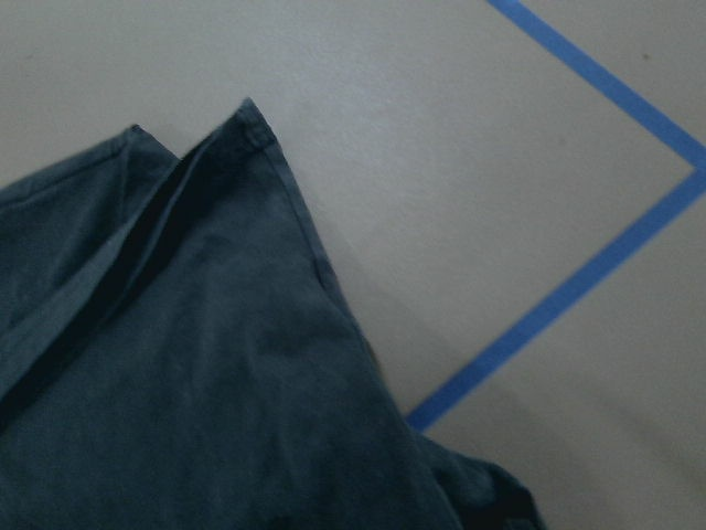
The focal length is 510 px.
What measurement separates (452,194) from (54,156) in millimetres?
232

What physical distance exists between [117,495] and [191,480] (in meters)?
0.04

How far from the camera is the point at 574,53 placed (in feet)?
0.80

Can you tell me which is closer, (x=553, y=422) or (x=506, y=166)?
(x=553, y=422)

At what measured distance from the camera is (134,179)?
273mm

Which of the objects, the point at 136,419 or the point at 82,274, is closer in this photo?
the point at 136,419

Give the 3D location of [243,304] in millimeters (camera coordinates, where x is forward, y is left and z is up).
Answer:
(230, 50, -18)

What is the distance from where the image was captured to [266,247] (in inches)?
9.55

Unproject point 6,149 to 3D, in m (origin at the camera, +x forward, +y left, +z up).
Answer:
(0.308, 0.211, 0.069)

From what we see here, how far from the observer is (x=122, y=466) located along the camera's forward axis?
0.23 meters

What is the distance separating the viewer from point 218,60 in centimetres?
29.0

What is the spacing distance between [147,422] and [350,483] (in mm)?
99

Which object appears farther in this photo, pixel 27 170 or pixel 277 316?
pixel 27 170

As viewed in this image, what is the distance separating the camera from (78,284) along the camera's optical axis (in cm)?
26.8

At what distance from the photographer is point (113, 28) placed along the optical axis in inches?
12.34

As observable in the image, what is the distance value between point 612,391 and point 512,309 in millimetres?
50

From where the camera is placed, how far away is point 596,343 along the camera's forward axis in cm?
21.0

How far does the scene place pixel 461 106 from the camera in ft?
0.82

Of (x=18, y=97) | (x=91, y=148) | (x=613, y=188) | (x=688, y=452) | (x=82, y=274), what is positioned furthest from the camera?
(x=18, y=97)

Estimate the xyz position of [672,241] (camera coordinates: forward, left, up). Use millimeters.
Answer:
(213, -133, 9)

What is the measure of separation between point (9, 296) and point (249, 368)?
0.15m

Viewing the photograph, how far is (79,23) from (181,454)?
27.2cm

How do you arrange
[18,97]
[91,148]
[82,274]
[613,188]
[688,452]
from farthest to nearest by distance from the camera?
[18,97], [91,148], [82,274], [613,188], [688,452]
